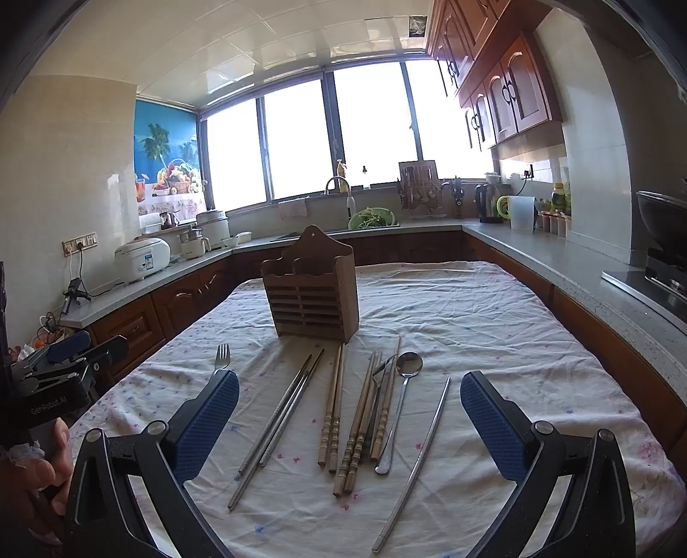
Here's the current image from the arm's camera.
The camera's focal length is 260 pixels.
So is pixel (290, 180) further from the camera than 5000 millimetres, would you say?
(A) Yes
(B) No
B
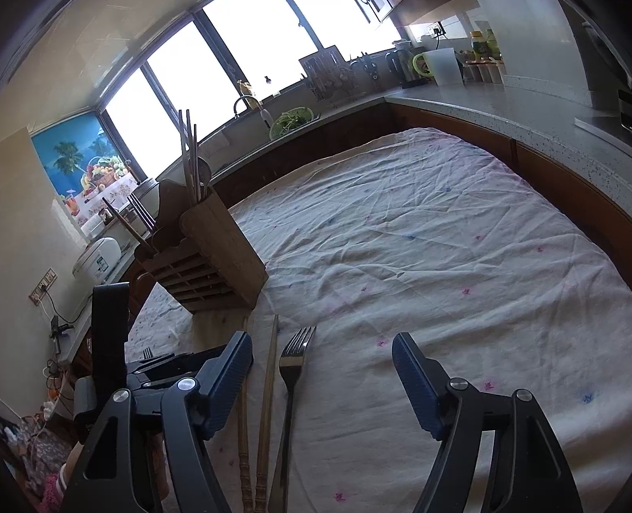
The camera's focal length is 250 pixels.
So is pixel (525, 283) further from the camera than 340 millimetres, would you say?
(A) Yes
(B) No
B
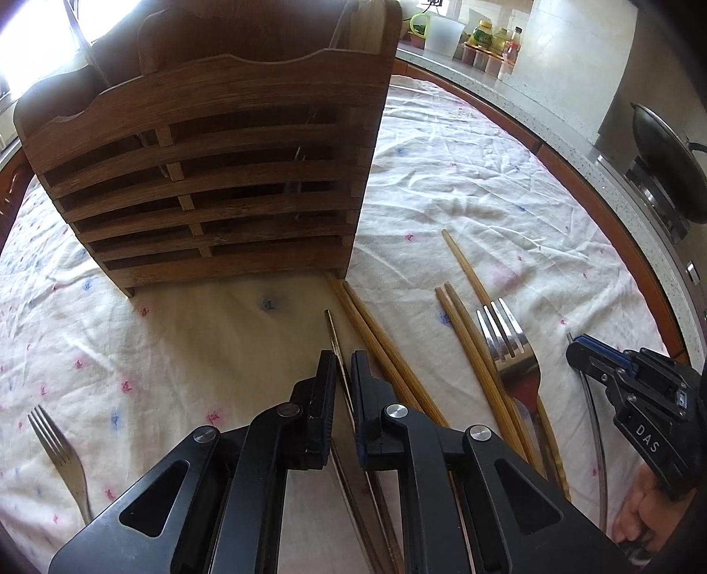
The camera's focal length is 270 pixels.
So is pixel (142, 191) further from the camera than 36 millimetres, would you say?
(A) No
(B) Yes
B
